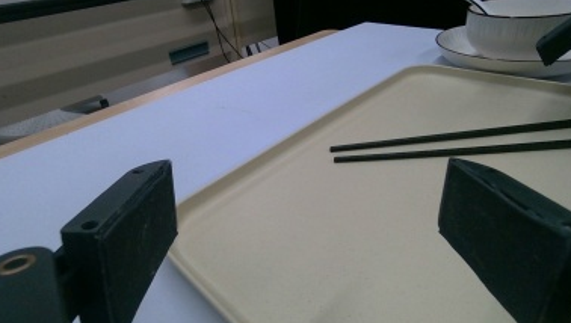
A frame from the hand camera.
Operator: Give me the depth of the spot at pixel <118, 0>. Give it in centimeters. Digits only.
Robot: 96.2
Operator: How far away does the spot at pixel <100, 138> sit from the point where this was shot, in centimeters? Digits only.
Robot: 34.8
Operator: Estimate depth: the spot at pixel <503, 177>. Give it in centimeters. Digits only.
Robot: 8.5
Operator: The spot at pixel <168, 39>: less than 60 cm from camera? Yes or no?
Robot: no
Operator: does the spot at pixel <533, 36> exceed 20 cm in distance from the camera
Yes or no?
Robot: yes
